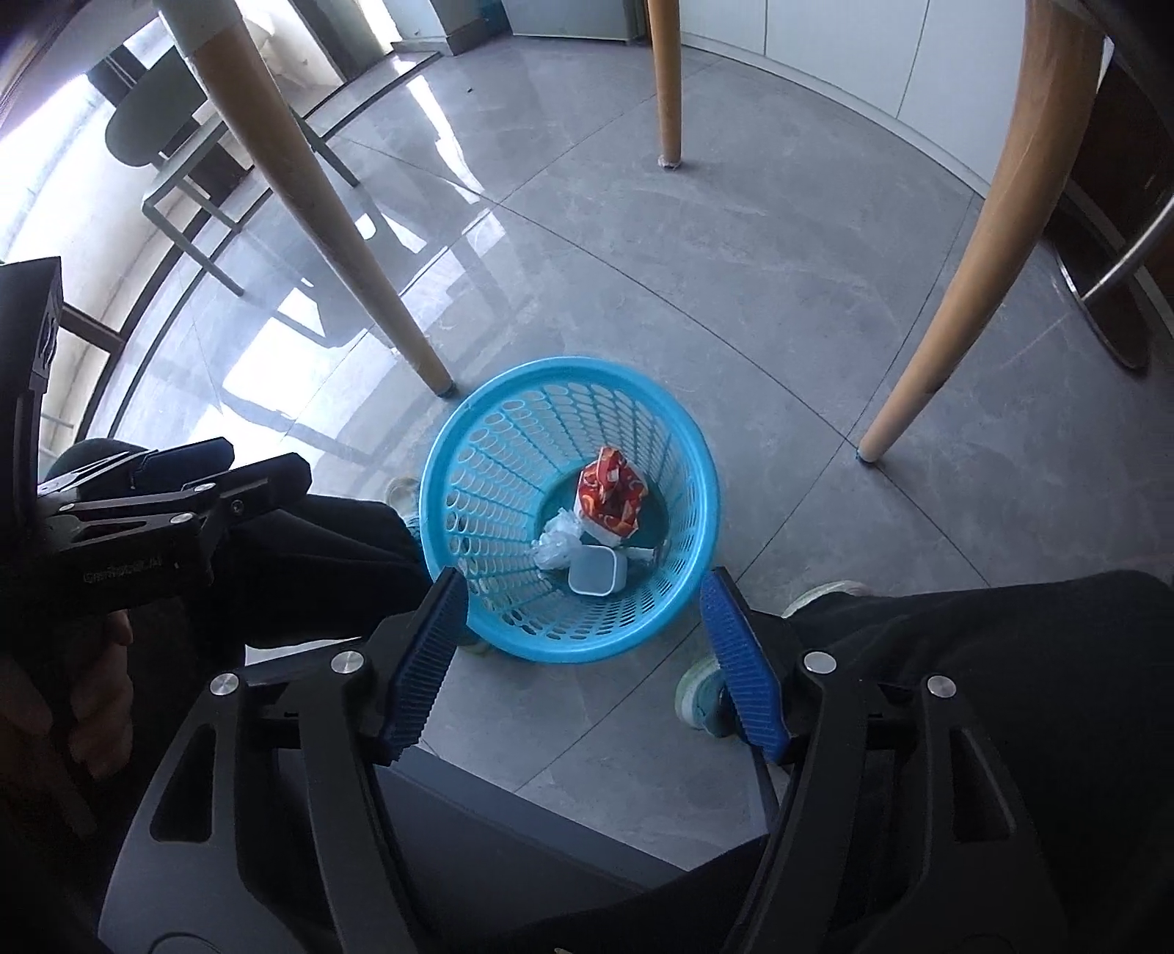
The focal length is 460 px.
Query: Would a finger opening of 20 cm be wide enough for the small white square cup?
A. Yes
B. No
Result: A.
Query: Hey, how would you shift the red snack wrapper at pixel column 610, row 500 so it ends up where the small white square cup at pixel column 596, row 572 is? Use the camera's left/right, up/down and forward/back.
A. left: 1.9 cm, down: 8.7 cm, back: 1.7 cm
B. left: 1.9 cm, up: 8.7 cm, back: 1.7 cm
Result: A.
